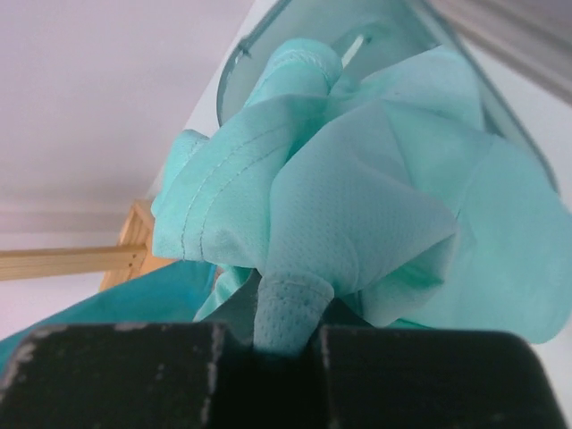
How much distance separates the camera from pixel (212,164) (cm)?
11.9 cm, roughly.

Tell me which of pixel (290,207) and pixel (217,16) is more distant from the lens.
It would be pixel (217,16).

What's the depth of pixel (206,95) in this frame (cm)?
About 57.7 cm from the camera.

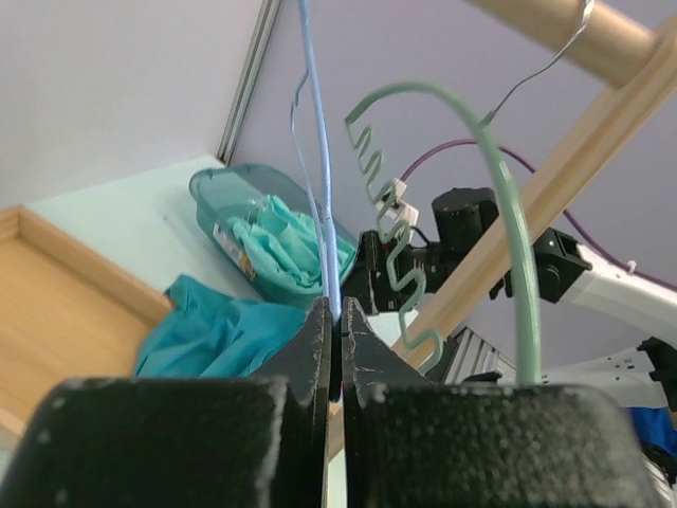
How much distance separates the camera from pixel (166,203) (cm)?
82.2 cm, roughly.

Tell me which of pixel (70,358) and pixel (347,254) is more distant from the lens.
It would be pixel (347,254).

What's the depth of pixel (26,458) in this frame (cm)?
About 3.1 cm from the camera.

